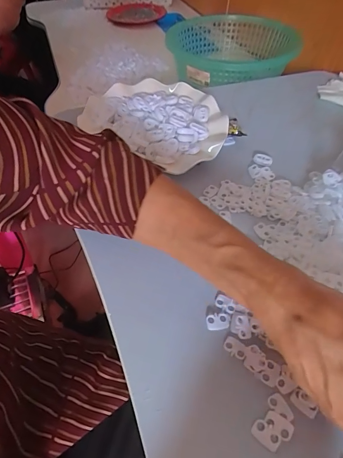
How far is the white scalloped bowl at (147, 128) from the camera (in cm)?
41.5
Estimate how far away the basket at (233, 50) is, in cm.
60.4
